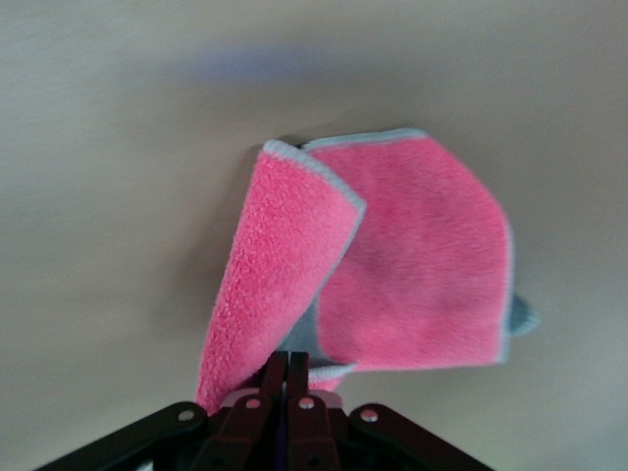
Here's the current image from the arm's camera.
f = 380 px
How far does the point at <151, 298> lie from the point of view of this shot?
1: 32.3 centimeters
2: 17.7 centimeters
2

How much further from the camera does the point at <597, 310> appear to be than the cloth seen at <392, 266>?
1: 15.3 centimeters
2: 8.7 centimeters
2

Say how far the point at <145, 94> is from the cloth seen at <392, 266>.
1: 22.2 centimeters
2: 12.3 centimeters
2

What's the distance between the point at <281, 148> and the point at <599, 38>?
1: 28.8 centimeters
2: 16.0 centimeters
2

